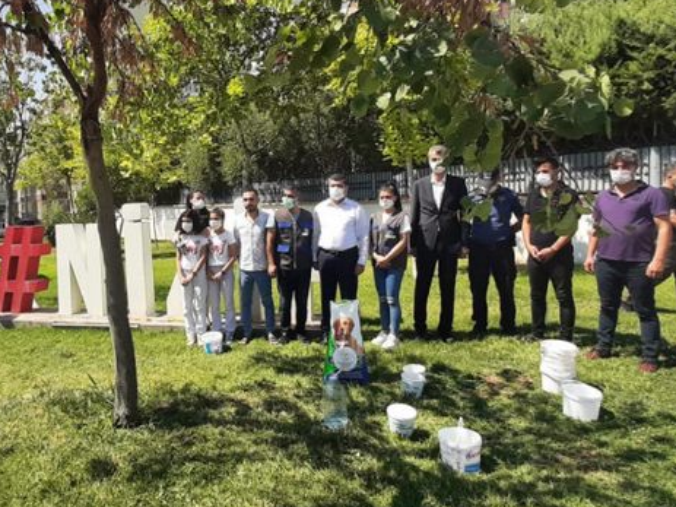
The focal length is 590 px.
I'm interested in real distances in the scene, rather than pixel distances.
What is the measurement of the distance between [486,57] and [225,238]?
17.5ft

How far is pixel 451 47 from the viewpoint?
2.13 meters

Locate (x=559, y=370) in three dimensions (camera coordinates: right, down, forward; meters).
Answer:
(1.74, 0.93, 5.32)

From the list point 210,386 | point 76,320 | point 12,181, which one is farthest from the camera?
point 12,181

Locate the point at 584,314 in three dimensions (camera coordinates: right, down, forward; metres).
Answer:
(3.16, 0.78, 8.65)

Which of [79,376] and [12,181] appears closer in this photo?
[79,376]

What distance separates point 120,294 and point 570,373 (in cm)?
369

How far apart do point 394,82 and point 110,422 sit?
3.54 metres

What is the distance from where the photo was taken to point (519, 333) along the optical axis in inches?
285

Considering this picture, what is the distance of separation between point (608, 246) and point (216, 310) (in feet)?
13.5

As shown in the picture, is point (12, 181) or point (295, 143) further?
point (295, 143)

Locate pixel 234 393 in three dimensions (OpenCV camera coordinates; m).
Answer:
(-0.95, 1.23, 5.24)

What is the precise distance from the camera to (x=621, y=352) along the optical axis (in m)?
6.61

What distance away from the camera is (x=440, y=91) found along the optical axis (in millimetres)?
2160

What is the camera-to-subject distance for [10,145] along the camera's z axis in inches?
708

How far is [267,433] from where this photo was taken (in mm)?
4440

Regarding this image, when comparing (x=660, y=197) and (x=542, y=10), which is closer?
(x=542, y=10)

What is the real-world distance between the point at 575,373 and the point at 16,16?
537 centimetres

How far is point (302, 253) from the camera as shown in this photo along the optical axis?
690cm

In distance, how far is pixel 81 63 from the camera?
477 cm

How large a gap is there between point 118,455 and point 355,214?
3.63m

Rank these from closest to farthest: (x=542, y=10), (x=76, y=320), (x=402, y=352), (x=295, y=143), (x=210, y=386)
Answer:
(x=542, y=10)
(x=210, y=386)
(x=402, y=352)
(x=76, y=320)
(x=295, y=143)

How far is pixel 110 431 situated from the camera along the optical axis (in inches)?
169
